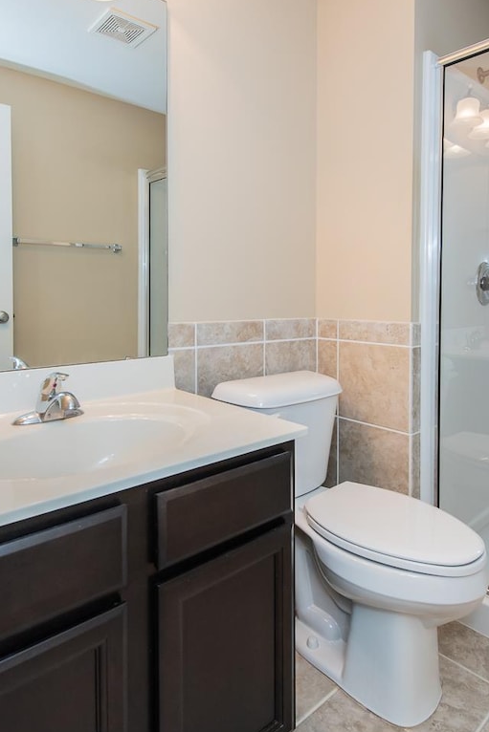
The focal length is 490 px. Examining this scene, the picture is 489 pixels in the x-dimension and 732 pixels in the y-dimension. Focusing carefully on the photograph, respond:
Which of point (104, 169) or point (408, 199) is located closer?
point (104, 169)

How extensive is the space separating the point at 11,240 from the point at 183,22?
88cm

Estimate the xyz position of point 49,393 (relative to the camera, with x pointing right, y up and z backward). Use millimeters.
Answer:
(-463, -64, -1156)

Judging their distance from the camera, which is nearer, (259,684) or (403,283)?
(259,684)

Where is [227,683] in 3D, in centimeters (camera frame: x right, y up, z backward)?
(-3, -63, -97)

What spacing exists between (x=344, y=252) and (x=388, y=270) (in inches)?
8.3

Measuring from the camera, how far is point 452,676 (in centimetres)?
143

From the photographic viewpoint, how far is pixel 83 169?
1302mm

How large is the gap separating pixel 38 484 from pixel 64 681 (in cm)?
30

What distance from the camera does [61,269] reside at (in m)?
1.29

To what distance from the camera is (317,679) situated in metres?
1.43

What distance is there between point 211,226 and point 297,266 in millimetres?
427

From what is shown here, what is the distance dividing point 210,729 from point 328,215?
1643 mm

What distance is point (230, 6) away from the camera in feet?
5.17

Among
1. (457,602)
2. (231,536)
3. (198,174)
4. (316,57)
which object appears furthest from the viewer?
(316,57)

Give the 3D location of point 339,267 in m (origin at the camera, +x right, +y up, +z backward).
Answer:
(0.36, 0.38, -1.86)

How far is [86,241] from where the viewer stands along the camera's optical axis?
133 centimetres

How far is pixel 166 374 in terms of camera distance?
59.0 inches

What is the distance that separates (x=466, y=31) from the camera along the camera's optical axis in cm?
183

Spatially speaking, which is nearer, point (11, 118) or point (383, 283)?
point (11, 118)

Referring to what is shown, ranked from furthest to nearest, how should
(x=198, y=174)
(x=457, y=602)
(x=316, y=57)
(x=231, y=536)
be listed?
(x=316, y=57), (x=198, y=174), (x=457, y=602), (x=231, y=536)

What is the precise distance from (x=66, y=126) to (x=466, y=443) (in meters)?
1.79

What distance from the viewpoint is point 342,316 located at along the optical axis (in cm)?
186
